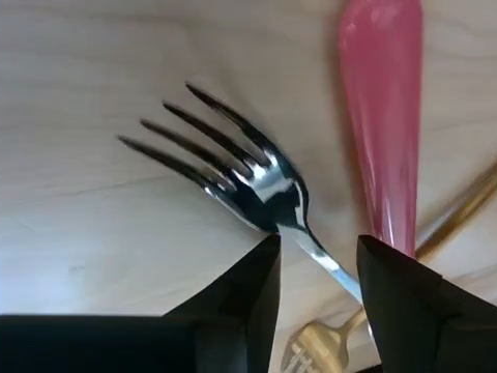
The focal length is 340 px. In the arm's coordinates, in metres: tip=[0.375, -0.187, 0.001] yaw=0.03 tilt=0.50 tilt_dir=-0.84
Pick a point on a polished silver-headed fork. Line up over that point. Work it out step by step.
Polished silver-headed fork: pixel (259, 191)
Going straight down, the gripper lands at: (311, 235)
Offset right in the image: about -0.016 m
Offset up in the image: about 0.023 m
Image right, in the arm's axes = (cos(yaw), sin(yaw)) = (cos(0.03), sin(0.03)) = (1.000, 0.030)
Image up, in the arm's axes = (-sin(yaw), cos(yaw)) = (-0.030, 1.000)
Move = offset right * image right + offset up * image up = -0.016 * (1.000, 0.030) + 0.023 * (-0.030, 1.000) = (-0.017, 0.023) m
Target = tip + move = (0.375, -0.187) + (-0.017, 0.023) = (0.358, -0.164) m
Length of the move = sqrt((-0.017)^2 + 0.023^2) = 0.029 m
Lined up before moving (within 0.02 m)? 0.029 >= 0.02, so no
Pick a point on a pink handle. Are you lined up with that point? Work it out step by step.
Pink handle: pixel (381, 22)
Going straight down, the gripper lands at: (311, 235)
Offset right in the image: about 0.013 m
Offset up in the image: about 0.066 m
Image right, in the arm's axes = (cos(yaw), sin(yaw)) = (cos(0.03), sin(0.03)) = (1.000, 0.030)
Image up, in the arm's axes = (-sin(yaw), cos(yaw)) = (-0.030, 1.000)
Move = offset right * image right + offset up * image up = 0.013 * (1.000, 0.030) + 0.066 * (-0.030, 1.000) = (0.011, 0.066) m
Target = tip + move = (0.375, -0.187) + (0.011, 0.066) = (0.386, -0.121) m
Length of the move = sqrt(0.011^2 + 0.066^2) = 0.067 m
Lined up (within 0.02 m)? 0.067 >= 0.02, so no
